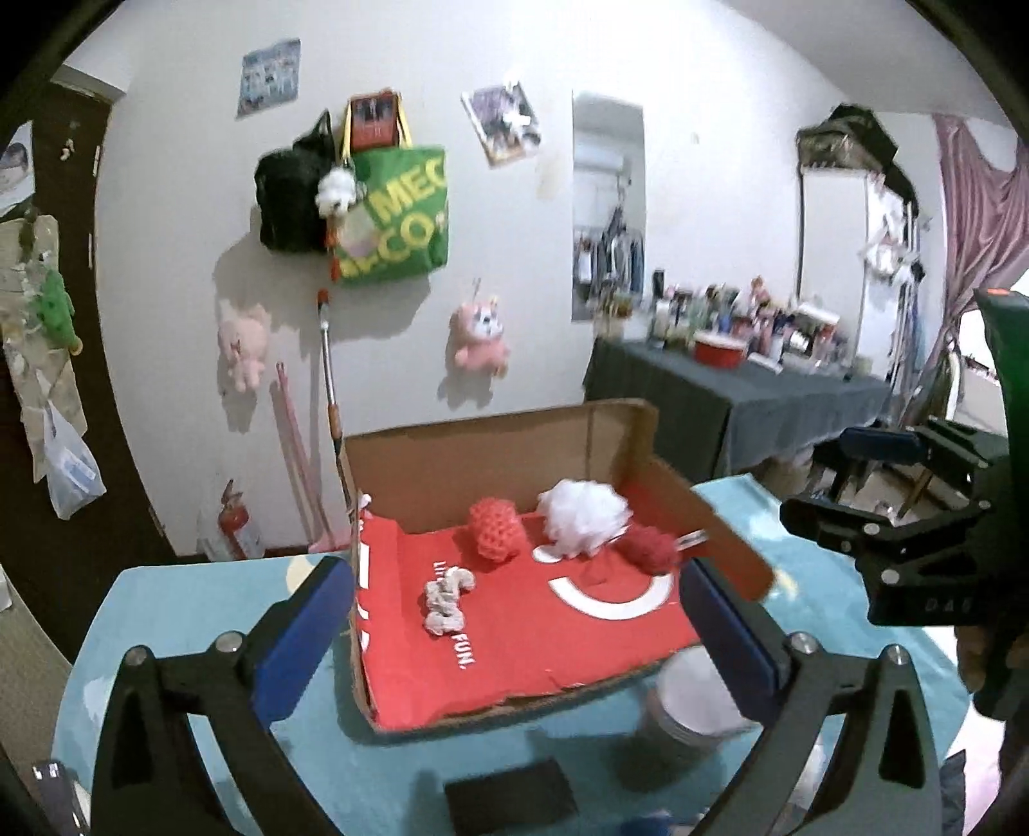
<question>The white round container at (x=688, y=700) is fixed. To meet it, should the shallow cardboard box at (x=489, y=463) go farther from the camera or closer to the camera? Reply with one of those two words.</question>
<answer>Closer</answer>
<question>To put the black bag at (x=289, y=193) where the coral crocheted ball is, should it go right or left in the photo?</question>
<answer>Right</answer>
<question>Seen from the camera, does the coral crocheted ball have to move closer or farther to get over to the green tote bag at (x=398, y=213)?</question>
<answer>Farther</answer>
